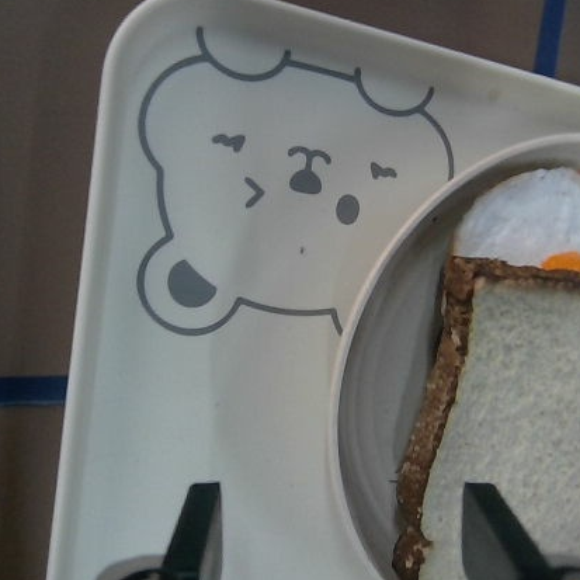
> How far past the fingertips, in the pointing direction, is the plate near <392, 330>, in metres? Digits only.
0.089
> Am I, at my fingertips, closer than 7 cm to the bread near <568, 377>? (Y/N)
N.
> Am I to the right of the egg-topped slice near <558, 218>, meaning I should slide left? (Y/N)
N.
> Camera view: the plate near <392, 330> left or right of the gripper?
right
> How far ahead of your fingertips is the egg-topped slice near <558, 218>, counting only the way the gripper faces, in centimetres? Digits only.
9.1
